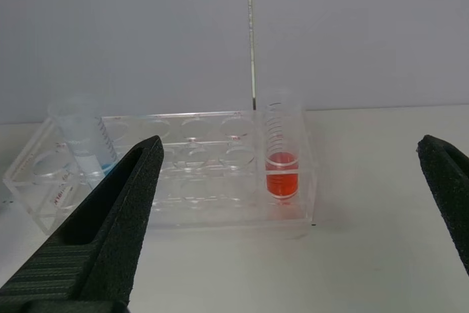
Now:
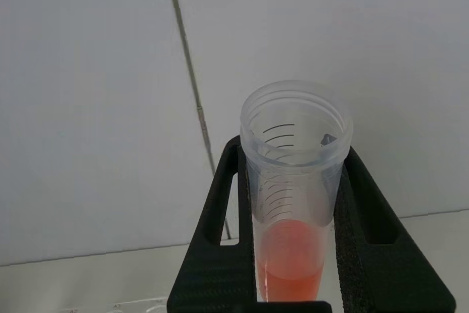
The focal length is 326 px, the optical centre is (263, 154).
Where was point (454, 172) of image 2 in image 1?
[466, 51]
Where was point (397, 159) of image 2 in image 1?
[415, 27]
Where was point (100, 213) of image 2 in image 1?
[132, 66]
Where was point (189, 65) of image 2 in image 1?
out of view
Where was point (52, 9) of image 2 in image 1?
out of view
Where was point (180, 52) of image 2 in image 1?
out of view
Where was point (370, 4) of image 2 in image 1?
out of view
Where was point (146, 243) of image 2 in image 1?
[171, 110]
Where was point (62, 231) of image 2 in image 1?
[93, 87]
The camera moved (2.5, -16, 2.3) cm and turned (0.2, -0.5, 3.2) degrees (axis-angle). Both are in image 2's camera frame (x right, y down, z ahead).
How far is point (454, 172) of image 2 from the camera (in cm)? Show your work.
Match in image 1: (466, 51)
Lens distortion: small
Without the rotation = (466, 51) rotated by (-0.2, 0.5, -3.2) degrees = (464, 40)
Shift in y = 40 − 172 = -132 px
Pixels from centre = 40 − 154 = -114 px
Depth = (focal length × move down − pixels from centre × move ahead) ÷ shift = (326 × (-16) − (-114) × 2.3) ÷ (-132) = (-5216 − (-262.2)) ÷ (-132) = -4953.8 ÷ (-132) = 37.5 cm
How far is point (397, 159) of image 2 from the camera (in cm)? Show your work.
Match in image 1: (415, 27)
Lens distortion: small
Without the rotation = (415, 27) rotated by (-0.2, 0.5, -3.2) degrees = (411, 19)
Shift in y = 19 − 159 = -140 px
Pixels from centre = 19 − 154 = -135 px
Depth = (focal length × move down − pixels from centre × move ahead) ÷ shift = (326 × (-16) − (-135) × 2.3) ÷ (-140) = (-5216 − (-310.5)) ÷ (-140) = -4905.5 ÷ (-140) = 35.0 cm
